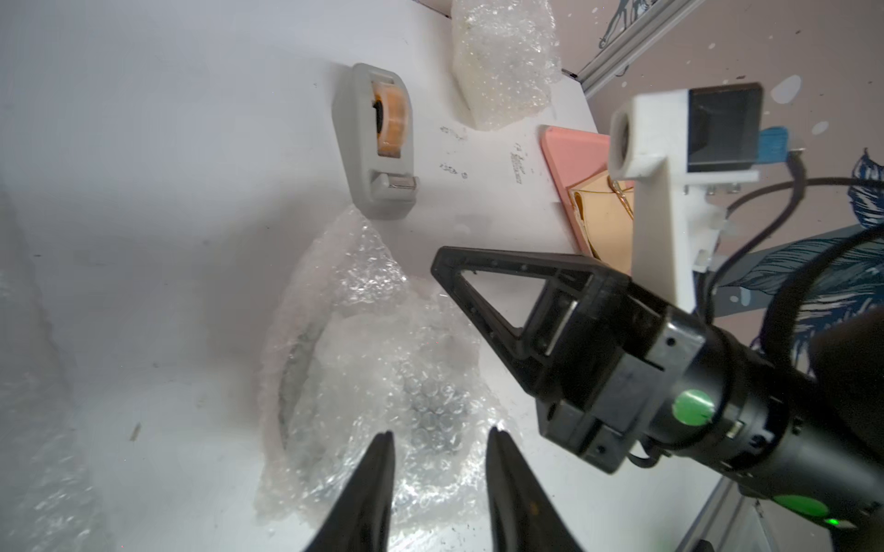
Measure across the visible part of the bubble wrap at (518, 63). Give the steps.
True size ≈ 13.1 cm
Edges: (453, 65), (560, 62)
Size in pixels = √((560 - 453)² + (65 - 62)²) = 107 px
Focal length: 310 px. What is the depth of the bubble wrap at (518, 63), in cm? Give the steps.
Depth = focal length × true size / size in pixels = 310 × 13.1 / 107 = 38.0 cm
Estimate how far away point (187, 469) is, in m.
0.17
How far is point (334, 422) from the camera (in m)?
0.14
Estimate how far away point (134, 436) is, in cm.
16.2
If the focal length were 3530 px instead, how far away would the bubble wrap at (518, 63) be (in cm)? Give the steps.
Depth = focal length × true size / size in pixels = 3530 × 13.1 / 107 = 432.2 cm
